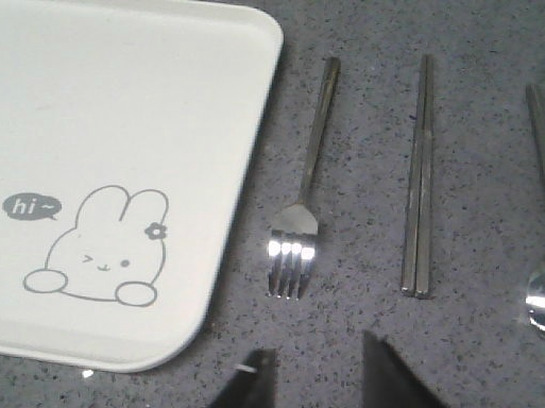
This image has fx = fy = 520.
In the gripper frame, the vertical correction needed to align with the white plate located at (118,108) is 3cm up.
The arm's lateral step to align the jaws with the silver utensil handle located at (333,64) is 1cm to the right.
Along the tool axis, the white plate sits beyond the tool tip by 24cm.
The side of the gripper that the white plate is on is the left.
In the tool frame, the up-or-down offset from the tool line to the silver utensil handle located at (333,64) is 6cm up.
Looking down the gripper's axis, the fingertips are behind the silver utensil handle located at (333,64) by 28cm.
